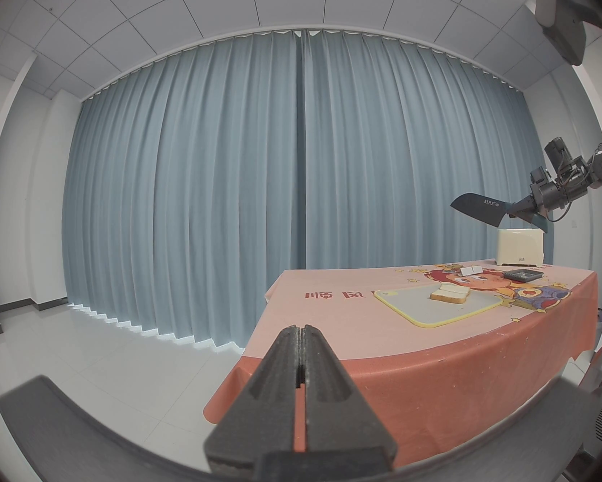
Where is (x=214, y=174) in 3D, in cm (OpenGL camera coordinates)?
(-61.2, 47.1, -119.8)

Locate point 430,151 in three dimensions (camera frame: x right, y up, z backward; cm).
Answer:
(98.3, 66.8, -115.7)

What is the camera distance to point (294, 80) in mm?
1127

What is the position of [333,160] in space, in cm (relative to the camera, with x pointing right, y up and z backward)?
(21.7, 53.1, -116.9)

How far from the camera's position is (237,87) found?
1.145m

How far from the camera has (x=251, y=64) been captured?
1.119 meters

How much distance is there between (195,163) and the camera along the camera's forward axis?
1.195 meters

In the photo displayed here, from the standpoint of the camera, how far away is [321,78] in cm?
114.0

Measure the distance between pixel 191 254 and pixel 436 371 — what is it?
146.3cm

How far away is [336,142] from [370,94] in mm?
551

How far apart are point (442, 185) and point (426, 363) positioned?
57.68 inches

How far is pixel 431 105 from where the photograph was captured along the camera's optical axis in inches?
44.21

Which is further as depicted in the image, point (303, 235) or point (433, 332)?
point (303, 235)

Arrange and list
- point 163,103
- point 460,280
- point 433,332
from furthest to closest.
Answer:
1. point 163,103
2. point 460,280
3. point 433,332

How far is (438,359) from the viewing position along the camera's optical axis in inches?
6.97

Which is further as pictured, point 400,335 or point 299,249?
point 299,249

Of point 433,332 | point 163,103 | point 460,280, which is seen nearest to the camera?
point 433,332

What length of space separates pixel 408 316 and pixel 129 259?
6.292ft

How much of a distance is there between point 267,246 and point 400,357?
1.097 meters

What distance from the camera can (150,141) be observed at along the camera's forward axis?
116.6 cm

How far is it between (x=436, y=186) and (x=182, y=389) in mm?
2164

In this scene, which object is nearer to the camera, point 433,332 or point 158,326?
point 433,332

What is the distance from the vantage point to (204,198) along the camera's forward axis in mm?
1228
